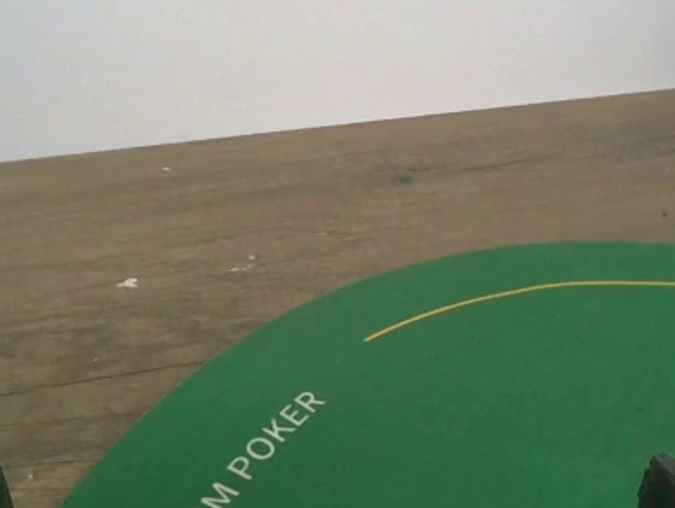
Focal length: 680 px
Need the closer of the point at x=425, y=239 and the point at x=56, y=436 to the camera.
Answer: point at x=56, y=436
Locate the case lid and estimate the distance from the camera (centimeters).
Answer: not visible
Find a bare wooden table. Give the pixel, then the depth in centimeters.
Answer: x=19, y=285, 33.6cm
The point at x=261, y=161 is further than the point at x=206, y=266 by how much? Use centimeters. Digits only.
Answer: 10.0
